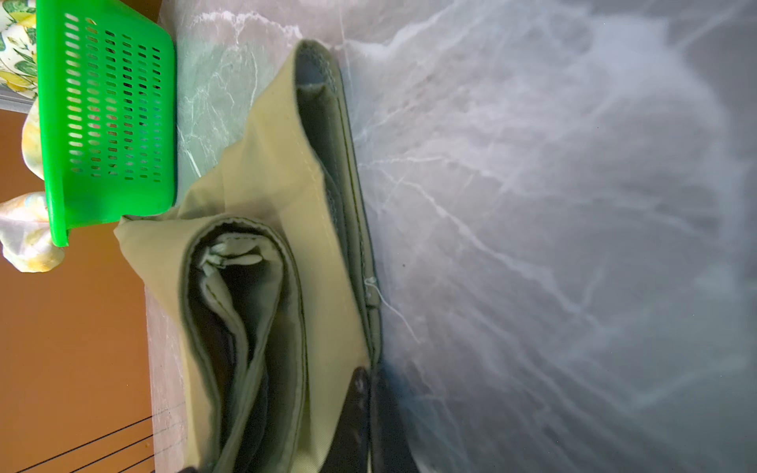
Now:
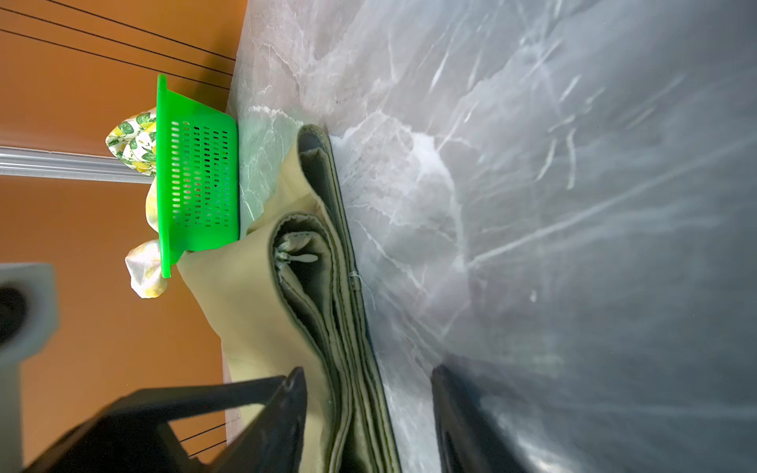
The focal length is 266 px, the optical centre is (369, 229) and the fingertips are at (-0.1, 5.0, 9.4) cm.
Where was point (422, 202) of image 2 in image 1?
[607, 153]
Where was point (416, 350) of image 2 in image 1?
[549, 415]
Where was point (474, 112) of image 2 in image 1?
out of view
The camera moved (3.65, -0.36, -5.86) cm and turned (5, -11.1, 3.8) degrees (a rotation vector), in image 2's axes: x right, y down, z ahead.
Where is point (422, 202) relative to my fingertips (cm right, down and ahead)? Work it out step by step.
Same point in image 1: (607, 153)
Lens distortion: small
Corrected for the turn = (607, 153) rotated by (-5, 11.1, -3.8) degrees = (705, 143)
Shift in x = 705 - 422 = 283 px
Pixels from centre = 705 - 369 = 336 px
Depth = (focal length * move right - pixels from centre * move ahead) / shift = (266 * 3.65 - 336 * (-5.86)) / 283 = (970.9 - (-1968.96)) / 283 = 2939.86 / 283 = 10.4 cm
Right of the camera = (x - centre x) * depth / focal length = (422 - 369) * 10.4 / 266 = 2.1 cm
Down from the camera = (y - centre y) * depth / focal length = (202 - 229) * 10.4 / 266 = -1.1 cm
Offset = (right, down, depth) - fingertips = (2.1, -1.1, 10.4) - (-0.1, 5.0, 9.4) = (2.2, -6.1, 1.0) cm
If I closed now, would that point be between the fingertips? no
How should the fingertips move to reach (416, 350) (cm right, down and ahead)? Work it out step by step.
Same point in image 1: (549, 415)
Lens distortion: small
Corrected for the turn = (549, 415) rotated by (-5, 11.1, -3.8) degrees = (673, 475)
Shift in x = 673 - 416 = 257 px
Pixels from centre = 673 - 369 = 304 px
Depth = (focal length * move right - pixels from centre * move ahead) / shift = (266 * 3.65 - 304 * (-5.86)) / 257 = (970.9 - (-1781.44)) / 257 = 2752.34 / 257 = 10.7 cm
Right of the camera: about 1.9 cm
Down from the camera: about 4.6 cm
Offset = (right, down, depth) - fingertips = (1.9, 4.6, 10.7) - (-0.1, 5.0, 9.4) = (2.0, -0.4, 1.3) cm
If I closed now, would that point be between the fingertips? maybe
